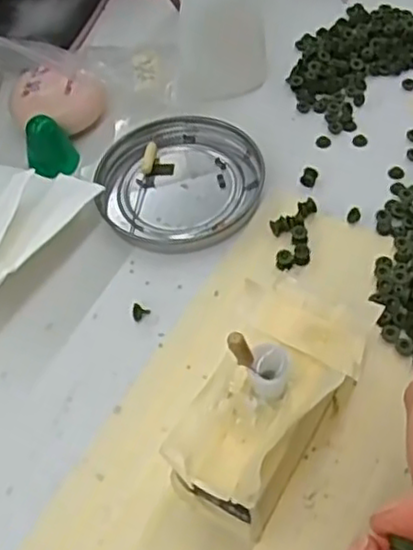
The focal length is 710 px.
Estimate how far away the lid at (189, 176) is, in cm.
34.0
